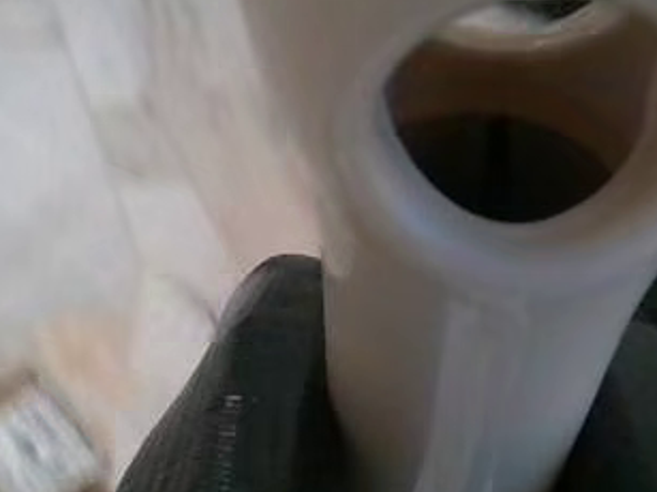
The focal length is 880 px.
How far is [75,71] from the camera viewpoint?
1.148 m

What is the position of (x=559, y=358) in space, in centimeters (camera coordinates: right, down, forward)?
(1.6, 0.8, 6.0)

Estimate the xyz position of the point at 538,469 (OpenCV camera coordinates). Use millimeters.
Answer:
(17, 18, 69)

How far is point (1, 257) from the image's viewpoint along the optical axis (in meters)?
0.951

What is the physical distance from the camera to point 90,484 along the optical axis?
0.829 meters

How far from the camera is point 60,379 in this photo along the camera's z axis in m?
0.907

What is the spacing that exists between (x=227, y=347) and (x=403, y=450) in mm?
19

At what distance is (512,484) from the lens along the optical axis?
0.070 meters

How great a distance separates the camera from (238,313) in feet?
0.267

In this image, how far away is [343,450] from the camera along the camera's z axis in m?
0.070

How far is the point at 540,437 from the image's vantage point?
6.6cm

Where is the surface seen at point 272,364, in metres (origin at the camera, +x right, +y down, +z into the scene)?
(-0.004, 0.010, 0.071)

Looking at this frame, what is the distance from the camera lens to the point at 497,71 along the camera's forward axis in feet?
0.215

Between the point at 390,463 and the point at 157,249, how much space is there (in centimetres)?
100.2

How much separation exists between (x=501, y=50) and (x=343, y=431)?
3.2 cm
